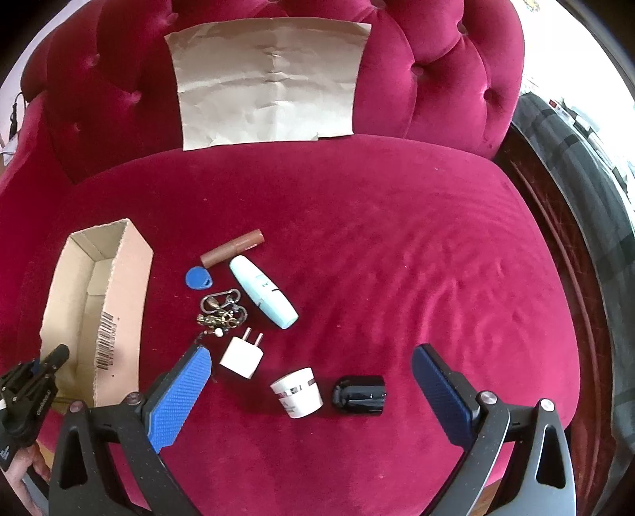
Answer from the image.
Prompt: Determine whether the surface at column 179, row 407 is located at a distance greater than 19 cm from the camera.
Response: no

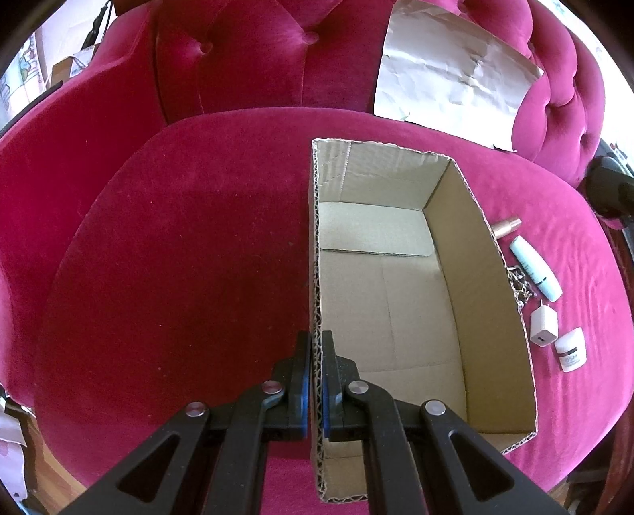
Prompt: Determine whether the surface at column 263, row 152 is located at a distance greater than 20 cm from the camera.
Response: yes

